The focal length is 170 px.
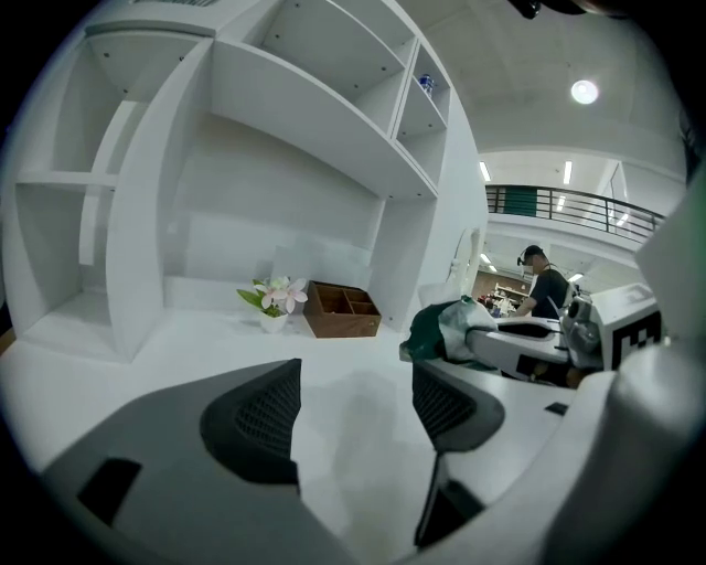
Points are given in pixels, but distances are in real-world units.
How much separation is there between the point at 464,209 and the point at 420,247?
101.0cm

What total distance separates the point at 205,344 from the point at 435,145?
2.980ft

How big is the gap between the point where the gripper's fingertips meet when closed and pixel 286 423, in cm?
6.5

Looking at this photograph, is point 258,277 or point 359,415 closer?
point 359,415

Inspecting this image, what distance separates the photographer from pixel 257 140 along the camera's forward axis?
1.144 feet

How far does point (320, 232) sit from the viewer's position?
1.848 ft

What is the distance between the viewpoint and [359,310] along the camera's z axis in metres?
0.518

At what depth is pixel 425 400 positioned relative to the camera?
0.222 ft

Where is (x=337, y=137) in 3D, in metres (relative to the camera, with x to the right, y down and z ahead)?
(-0.045, -0.353, 0.331)

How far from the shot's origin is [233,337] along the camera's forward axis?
0.962 ft

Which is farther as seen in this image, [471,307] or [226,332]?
[226,332]

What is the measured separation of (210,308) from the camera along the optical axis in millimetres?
352

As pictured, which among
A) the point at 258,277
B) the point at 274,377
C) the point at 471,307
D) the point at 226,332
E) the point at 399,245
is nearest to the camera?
the point at 274,377

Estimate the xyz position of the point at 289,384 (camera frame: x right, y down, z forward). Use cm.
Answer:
(-3.6, 5.6, 7.8)

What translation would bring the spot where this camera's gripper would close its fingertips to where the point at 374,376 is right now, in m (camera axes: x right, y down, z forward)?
(0.031, 0.138, 0.197)

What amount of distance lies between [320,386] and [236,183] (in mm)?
533

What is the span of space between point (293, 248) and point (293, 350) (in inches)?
13.01

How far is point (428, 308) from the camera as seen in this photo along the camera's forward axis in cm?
20.8

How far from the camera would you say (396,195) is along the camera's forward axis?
0.605 metres

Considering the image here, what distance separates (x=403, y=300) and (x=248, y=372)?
566mm

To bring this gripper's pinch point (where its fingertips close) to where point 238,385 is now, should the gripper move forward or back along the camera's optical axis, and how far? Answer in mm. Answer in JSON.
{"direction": "back", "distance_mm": 57}

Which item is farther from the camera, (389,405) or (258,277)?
(258,277)

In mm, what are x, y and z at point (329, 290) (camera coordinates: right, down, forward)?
(-80, 28, 508)

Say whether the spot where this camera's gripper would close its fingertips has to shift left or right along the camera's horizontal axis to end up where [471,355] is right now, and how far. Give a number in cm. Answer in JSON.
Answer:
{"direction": "right", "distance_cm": 11.9}

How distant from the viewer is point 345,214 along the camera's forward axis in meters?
0.602

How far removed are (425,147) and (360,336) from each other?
2.442 ft

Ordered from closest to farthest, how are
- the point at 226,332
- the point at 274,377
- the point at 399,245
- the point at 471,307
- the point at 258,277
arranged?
the point at 274,377
the point at 471,307
the point at 226,332
the point at 258,277
the point at 399,245
